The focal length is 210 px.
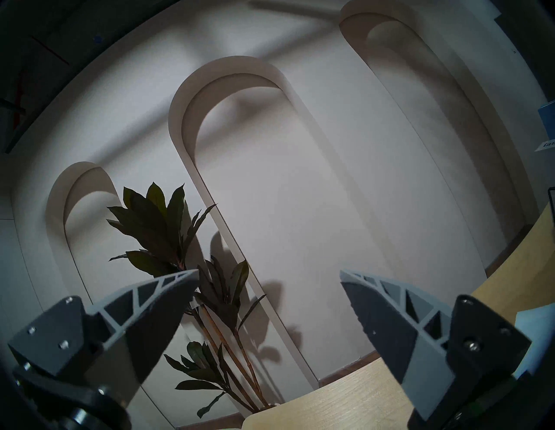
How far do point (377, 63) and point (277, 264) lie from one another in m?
1.626

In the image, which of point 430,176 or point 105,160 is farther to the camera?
point 105,160

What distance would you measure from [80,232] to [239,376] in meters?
1.600

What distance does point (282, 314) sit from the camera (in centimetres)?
134.3

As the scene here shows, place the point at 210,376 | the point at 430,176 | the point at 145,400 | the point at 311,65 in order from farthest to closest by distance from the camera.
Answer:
the point at 145,400
the point at 311,65
the point at 430,176
the point at 210,376

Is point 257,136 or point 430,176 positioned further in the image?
point 257,136

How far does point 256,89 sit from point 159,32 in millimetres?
893

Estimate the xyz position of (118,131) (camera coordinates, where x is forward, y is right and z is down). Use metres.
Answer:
(1.281, -1.039, -0.556)

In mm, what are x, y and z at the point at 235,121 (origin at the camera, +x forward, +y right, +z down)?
(1424, -255, -638)

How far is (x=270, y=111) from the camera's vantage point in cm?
140.5

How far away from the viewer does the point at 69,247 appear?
1466 millimetres

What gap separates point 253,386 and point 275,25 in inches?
84.98

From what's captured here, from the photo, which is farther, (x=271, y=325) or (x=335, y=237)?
(x=335, y=237)

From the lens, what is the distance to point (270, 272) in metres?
1.362

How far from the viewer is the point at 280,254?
1.360 meters

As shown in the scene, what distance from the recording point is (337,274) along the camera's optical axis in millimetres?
1321

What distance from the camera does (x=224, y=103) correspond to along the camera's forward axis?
4.717 ft

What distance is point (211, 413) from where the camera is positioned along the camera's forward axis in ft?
4.265

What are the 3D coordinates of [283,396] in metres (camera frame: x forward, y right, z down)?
(1.133, 0.071, 1.110)

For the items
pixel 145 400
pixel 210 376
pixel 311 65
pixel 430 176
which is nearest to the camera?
pixel 210 376

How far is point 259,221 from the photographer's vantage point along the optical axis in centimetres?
138.1

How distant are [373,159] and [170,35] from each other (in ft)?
5.466

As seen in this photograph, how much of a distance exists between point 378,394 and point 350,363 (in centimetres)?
130.4
